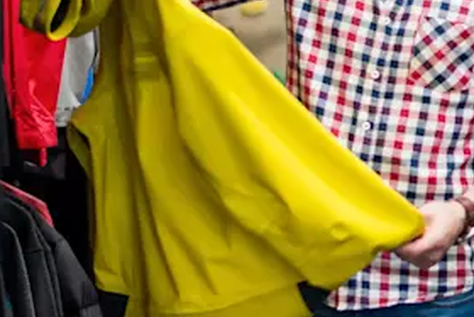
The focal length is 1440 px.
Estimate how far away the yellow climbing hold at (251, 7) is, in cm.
577.3
